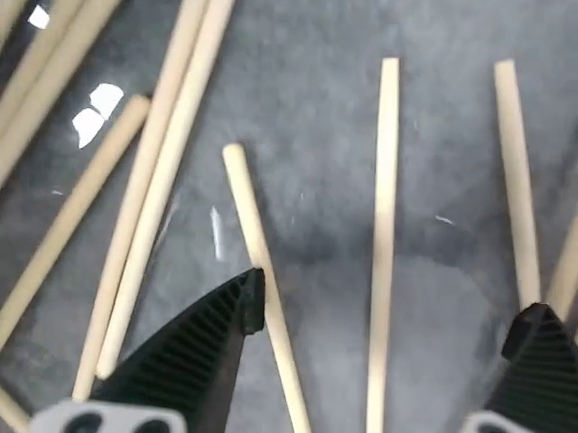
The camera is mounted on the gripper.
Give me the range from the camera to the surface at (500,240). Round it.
5 in.
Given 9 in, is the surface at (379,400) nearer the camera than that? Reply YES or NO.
YES.
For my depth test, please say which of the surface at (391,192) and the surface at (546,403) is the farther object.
The surface at (391,192).
